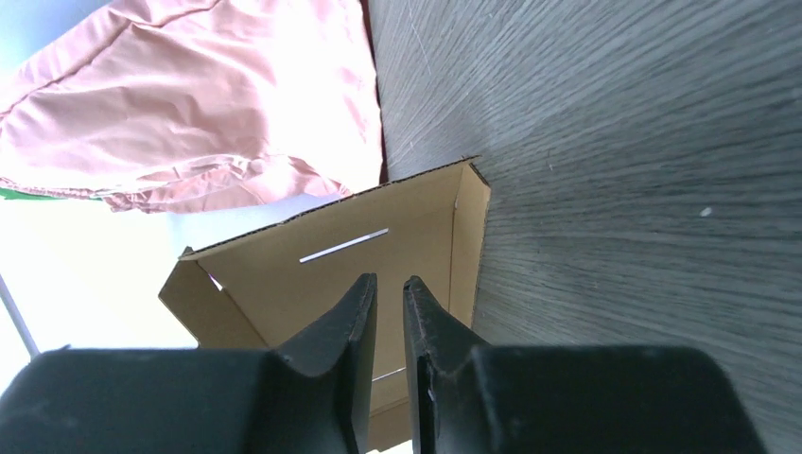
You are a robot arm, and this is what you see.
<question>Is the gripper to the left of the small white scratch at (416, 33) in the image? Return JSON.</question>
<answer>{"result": true}</answer>
